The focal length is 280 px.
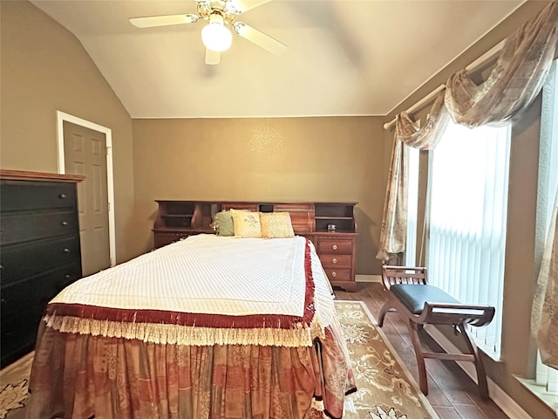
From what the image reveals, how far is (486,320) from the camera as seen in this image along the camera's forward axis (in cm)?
172

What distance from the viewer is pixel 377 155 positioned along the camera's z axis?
3.97 metres

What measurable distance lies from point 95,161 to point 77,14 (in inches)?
59.8

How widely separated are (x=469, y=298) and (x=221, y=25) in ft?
8.41

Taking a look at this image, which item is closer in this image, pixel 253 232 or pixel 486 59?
pixel 486 59

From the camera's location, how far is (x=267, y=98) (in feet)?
12.3

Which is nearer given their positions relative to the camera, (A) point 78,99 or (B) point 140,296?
(B) point 140,296

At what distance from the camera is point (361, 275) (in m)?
4.06

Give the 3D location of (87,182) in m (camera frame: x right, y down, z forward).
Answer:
(-2.27, -0.32, 3.36)

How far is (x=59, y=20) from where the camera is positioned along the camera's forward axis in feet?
9.17

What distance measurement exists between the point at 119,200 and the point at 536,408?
14.7 ft

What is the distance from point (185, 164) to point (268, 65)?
1.86 m

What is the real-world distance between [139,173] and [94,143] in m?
0.85

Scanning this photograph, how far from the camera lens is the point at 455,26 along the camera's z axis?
2092 mm

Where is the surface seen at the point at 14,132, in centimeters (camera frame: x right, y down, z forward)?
(-224, -65, 240)

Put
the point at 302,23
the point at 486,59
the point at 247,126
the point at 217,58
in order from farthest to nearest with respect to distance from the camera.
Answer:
the point at 247,126, the point at 302,23, the point at 217,58, the point at 486,59

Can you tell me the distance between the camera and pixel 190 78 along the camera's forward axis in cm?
351

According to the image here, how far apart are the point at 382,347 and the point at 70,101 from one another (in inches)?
151

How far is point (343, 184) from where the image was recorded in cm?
404

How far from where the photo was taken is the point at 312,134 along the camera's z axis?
4027 millimetres

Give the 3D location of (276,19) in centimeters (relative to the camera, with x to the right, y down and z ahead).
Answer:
(-2, -177, 264)

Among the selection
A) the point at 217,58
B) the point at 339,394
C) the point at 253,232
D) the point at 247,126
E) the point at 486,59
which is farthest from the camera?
the point at 247,126

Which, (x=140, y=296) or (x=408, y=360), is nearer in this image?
(x=140, y=296)
